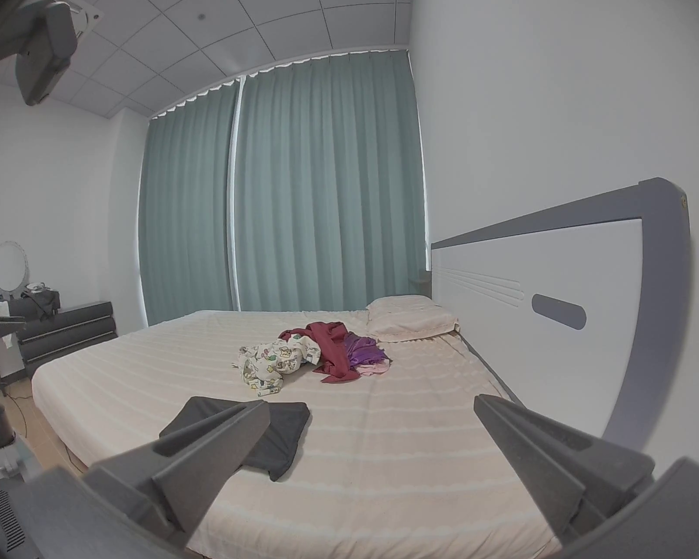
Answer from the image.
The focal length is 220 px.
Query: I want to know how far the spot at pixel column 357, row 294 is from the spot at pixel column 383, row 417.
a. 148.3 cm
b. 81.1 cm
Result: a. 148.3 cm
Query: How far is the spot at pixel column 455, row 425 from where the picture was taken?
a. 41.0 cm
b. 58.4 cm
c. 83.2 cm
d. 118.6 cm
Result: a. 41.0 cm
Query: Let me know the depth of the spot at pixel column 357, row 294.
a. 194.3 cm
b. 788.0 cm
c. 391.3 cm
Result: a. 194.3 cm
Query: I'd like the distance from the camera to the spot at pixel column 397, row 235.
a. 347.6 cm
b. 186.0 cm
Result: b. 186.0 cm
